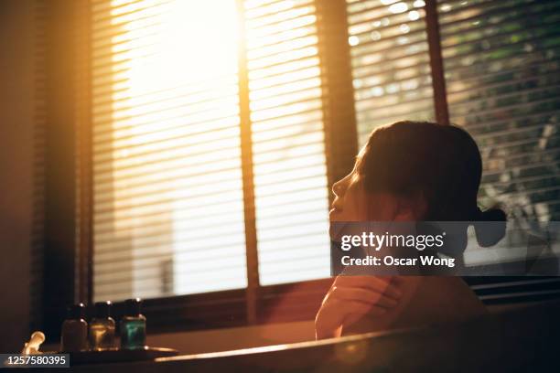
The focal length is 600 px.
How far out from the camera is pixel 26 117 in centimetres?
235

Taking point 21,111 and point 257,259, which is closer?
point 257,259

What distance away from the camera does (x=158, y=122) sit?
2.17 m

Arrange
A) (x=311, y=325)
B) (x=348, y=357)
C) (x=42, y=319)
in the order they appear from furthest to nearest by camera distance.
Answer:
(x=42, y=319)
(x=311, y=325)
(x=348, y=357)

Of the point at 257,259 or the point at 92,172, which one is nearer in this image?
the point at 257,259

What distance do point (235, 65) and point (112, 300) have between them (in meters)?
0.94

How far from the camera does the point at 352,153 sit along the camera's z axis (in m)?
1.86

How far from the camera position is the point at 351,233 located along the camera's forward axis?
1208mm

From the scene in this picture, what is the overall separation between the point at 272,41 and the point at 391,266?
117 centimetres

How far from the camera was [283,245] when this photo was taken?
1886mm

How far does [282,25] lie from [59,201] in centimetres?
104

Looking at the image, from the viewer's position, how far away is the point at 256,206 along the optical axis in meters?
1.95

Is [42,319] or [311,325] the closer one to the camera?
[311,325]

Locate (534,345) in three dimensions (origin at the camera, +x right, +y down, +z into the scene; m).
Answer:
(0.22, 0.14, 0.52)

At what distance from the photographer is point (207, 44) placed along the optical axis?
85.1 inches

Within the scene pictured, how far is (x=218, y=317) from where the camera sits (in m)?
1.89

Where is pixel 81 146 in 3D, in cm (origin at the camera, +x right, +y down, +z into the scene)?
(-75, -15, 228)

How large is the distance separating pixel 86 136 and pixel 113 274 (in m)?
0.53

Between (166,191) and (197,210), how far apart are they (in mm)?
146

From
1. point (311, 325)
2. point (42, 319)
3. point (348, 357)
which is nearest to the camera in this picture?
point (348, 357)

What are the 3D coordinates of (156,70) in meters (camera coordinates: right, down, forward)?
(-0.46, -0.43, 2.23)

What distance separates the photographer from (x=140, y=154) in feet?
7.16

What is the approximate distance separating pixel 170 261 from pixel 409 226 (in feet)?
3.81
